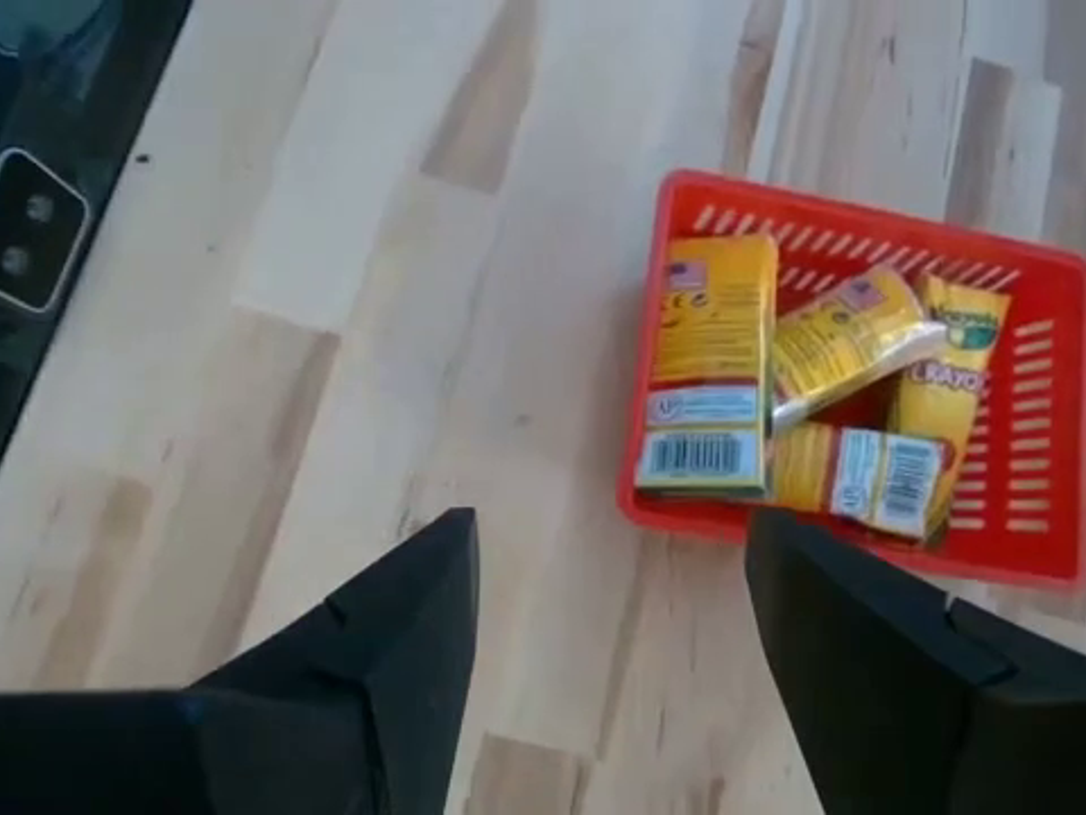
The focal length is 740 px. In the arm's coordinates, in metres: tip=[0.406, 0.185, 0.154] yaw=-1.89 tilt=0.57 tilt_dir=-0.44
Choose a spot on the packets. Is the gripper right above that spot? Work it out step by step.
Packets: at (709, 370)
Spot straight below the gripper: (552, 547)
Gap right in the picture ≈ 0.044 m
Gap up in the picture ≈ 0.052 m
Picture right, in the arm's axes = (cos(yaw), sin(yaw)) = (cos(-1.89), sin(-1.89)) = (-0.314, -0.949)
Picture up, in the arm's axes = (-sin(yaw), cos(yaw)) = (0.949, -0.314)
Move = gap right · picture right + gap up · picture up = 0.044 · (-0.314, -0.949) + 0.052 · (0.949, -0.314) = (0.036, -0.058) m
Target = tip + move = (0.406, 0.185) + (0.036, -0.058) = (0.442, 0.127) m
Length of the move = √(0.036² + (-0.058)²) = 0.068 m
Lined up (within 0.02 m)? 0.068 ≥ 0.02, so no
